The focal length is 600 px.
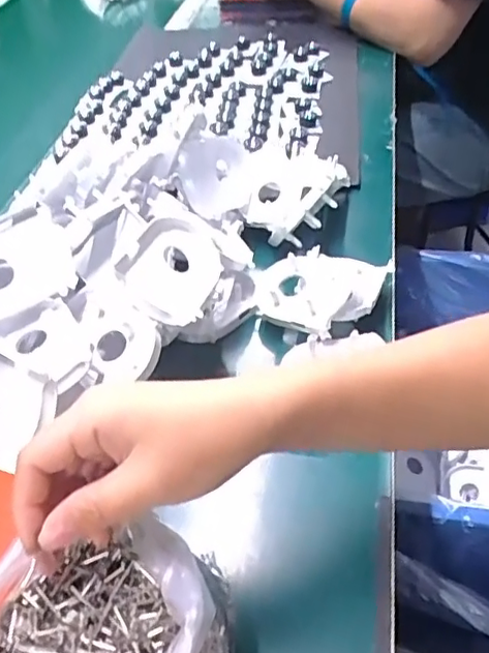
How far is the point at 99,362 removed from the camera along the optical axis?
1.362 ft

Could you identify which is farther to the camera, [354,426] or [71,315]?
[71,315]

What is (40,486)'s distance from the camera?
0.259 metres

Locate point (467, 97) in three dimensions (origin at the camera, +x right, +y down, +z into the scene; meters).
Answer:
(0.387, -0.396, 1.064)

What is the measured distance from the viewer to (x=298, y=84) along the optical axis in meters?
0.806

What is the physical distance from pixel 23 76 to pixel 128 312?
1444 mm

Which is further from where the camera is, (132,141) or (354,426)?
(132,141)

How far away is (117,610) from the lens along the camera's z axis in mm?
261

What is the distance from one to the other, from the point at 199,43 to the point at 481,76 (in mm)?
454

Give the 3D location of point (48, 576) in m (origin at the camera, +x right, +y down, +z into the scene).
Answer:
(-0.092, 0.118, 0.280)

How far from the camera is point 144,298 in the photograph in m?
0.422

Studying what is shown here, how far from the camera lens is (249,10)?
3.344 ft

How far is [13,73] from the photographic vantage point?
1.589 meters

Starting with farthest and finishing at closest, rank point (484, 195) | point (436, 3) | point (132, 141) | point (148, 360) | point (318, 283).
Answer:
point (484, 195) > point (436, 3) > point (132, 141) > point (318, 283) > point (148, 360)

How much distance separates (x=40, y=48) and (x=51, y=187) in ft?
4.163

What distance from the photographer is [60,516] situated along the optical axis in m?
0.257

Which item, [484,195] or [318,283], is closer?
[318,283]

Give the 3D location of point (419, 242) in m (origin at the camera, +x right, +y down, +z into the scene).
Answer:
(0.458, -0.219, 1.596)

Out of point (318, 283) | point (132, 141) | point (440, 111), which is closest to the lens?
point (318, 283)

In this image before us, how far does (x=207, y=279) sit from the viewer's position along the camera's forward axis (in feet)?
1.506

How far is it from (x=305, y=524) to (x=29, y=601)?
198 mm

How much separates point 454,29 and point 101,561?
83.2 centimetres

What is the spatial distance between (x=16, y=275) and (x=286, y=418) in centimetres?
24.4
